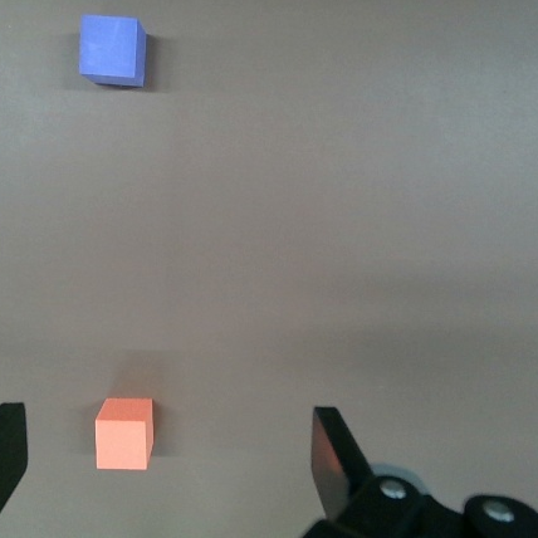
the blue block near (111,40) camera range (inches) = 19.9
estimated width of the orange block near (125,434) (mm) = 68
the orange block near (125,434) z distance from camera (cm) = 57.8
